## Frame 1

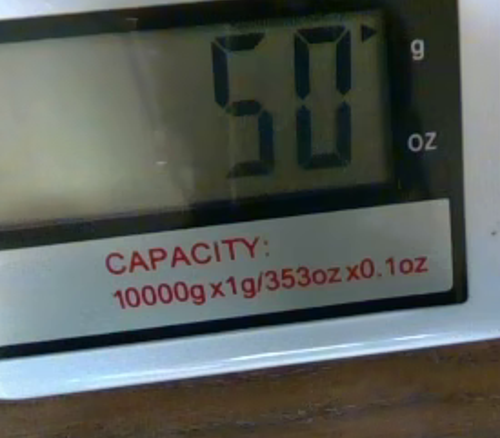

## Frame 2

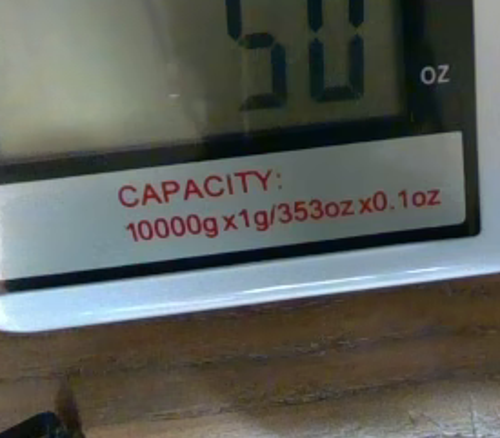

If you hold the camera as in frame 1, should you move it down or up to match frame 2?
down
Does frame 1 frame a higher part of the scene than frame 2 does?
yes
